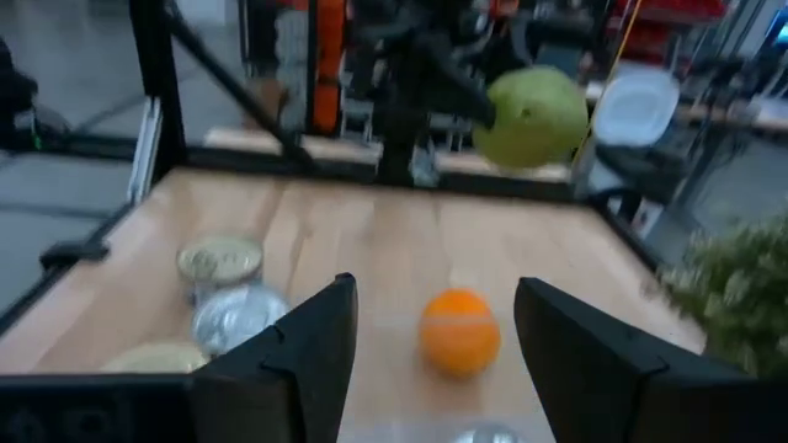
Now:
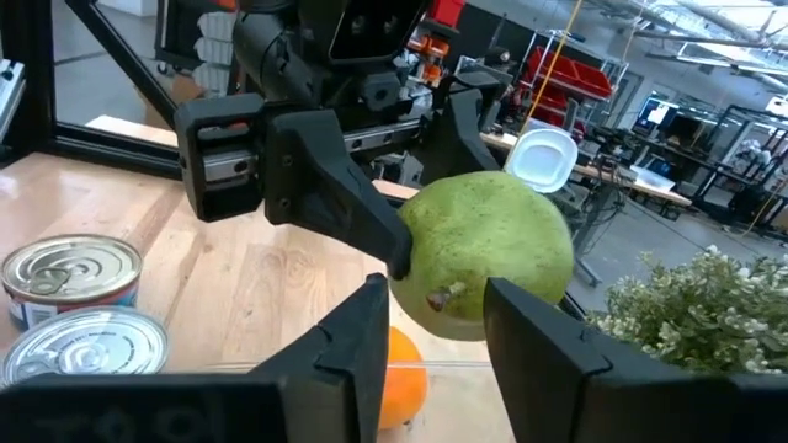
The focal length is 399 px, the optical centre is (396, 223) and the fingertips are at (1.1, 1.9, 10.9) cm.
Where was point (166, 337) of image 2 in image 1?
[289, 305]
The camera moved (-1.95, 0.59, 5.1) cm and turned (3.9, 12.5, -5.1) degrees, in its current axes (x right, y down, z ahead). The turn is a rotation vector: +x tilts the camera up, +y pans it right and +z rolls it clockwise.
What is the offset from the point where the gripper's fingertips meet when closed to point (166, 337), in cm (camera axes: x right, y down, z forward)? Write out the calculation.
In image 1: (289, 305)
Lens distortion: small, but the parallax is too slight for a reliable depth
Depth ~ 28.1 cm
Right of the camera = (x - centre x) * depth / focal length = (166 - 396) * 28.1 / 399 = -16.2 cm
Down from the camera = (y - centre y) * depth / focal length = (337 - 223) * 28.1 / 399 = 8.0 cm
Offset = (right, down, depth) - fingertips = (-16.2, 8.0, 28.1) - (1.1, 1.9, 10.9) = (-17.3, 6.1, 17.2) cm
If I closed now, would that point be between the fingertips? no
